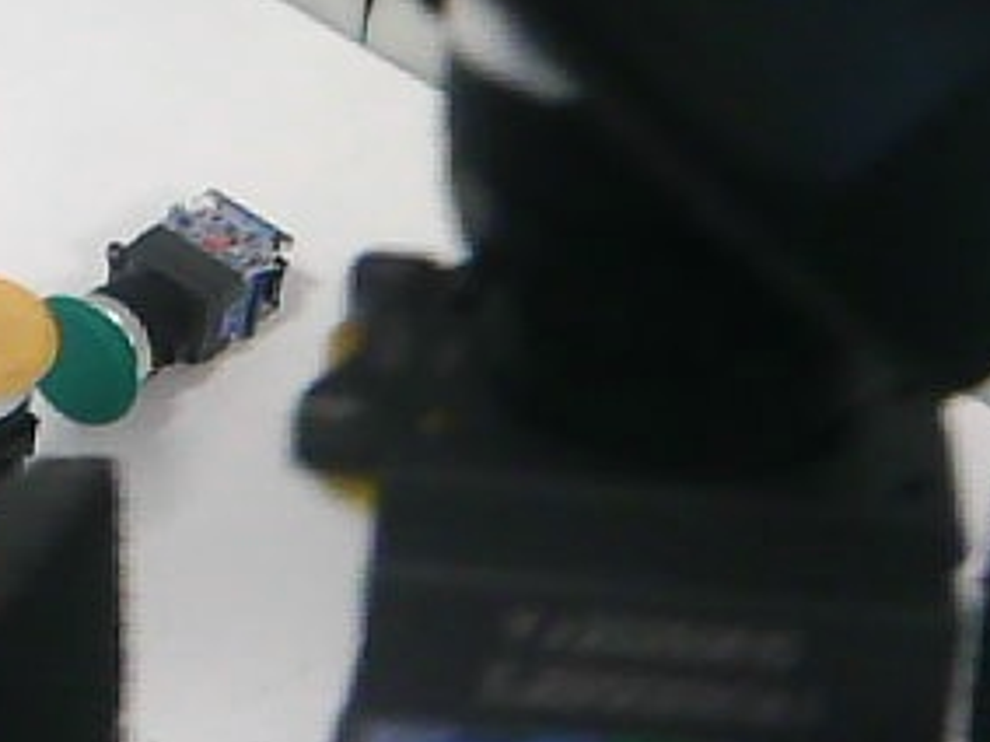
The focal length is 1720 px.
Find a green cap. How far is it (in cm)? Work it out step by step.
Location: (96, 376)
Edge pixels: (87, 422), (97, 307)
Size in pixels = √((97 - 87)² + (422 - 307)²) = 115 px
Real size ≈ 3.3 cm
Depth = focal length · real size / size in pixels = 1720 · 3.3 / 115 = 49.4 cm
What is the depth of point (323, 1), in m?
0.662
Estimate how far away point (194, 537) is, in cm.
46.2
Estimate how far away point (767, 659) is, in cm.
8.8
